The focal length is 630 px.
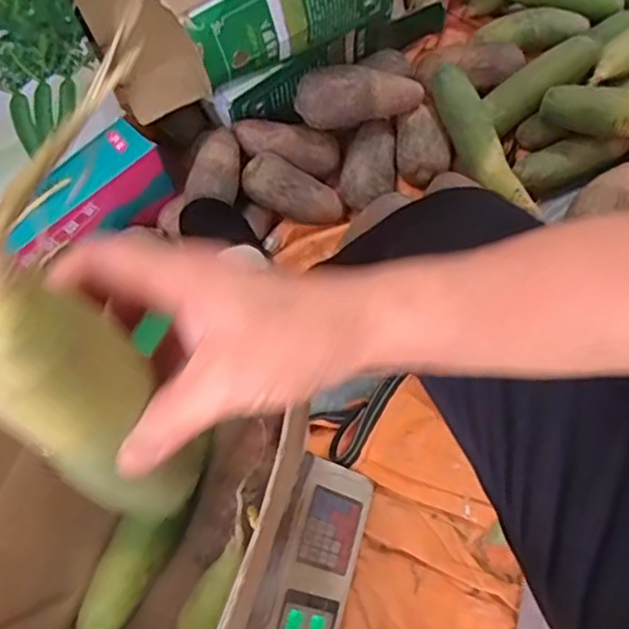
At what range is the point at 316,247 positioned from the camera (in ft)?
2.71

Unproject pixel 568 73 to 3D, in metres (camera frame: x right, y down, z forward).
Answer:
(0.339, -0.320, 0.838)

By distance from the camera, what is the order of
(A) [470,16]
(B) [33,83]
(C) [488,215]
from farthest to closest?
1. (A) [470,16]
2. (B) [33,83]
3. (C) [488,215]

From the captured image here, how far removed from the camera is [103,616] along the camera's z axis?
0.55 metres

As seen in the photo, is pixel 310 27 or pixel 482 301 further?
pixel 310 27

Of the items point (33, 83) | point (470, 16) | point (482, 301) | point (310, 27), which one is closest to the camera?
point (482, 301)

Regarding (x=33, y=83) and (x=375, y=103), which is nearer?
(x=33, y=83)

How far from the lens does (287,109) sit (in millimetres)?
849

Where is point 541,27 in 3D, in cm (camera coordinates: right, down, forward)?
(33.1, -41.9, 91.9)

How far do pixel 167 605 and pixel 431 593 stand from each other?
284mm

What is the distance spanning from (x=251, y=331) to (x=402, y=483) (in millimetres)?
525

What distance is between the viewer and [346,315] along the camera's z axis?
9.78 inches

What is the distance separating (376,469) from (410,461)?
0.132 ft

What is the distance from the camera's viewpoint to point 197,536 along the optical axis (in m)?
0.57

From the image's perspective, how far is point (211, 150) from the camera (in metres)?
0.77

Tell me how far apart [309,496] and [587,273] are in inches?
17.65

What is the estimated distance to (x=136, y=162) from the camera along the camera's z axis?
762mm

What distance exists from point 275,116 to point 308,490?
48.7 centimetres

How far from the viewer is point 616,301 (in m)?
0.27

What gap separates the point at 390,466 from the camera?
0.72 meters

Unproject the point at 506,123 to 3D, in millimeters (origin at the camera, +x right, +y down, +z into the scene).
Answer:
(262, -261, 862)

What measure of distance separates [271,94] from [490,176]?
305mm
